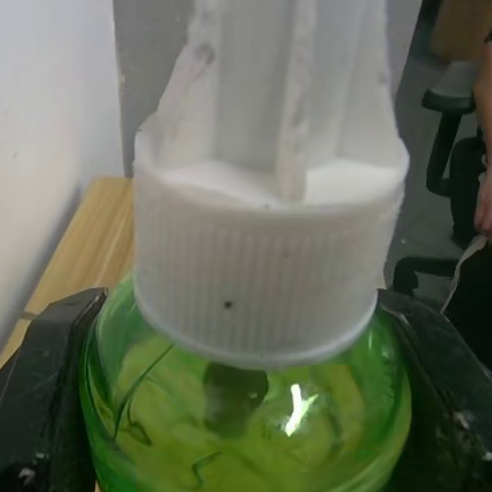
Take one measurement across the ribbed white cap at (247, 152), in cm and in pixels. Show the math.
Real size ≈ 3.0 cm
Edge pixels: (137, 152), (404, 152)
Size in the image = 404 - 137 = 267 px
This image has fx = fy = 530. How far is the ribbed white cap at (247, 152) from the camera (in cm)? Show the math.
Depth = focal length × real size / size in the image = 530 × 3.0 / 267 = 6.0 cm
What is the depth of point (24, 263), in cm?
48.6
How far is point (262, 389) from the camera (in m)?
0.061
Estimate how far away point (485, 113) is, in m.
0.872
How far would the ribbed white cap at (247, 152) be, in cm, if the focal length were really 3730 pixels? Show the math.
Depth = focal length × real size / size in the image = 3730 × 3.0 / 267 = 41.9 cm
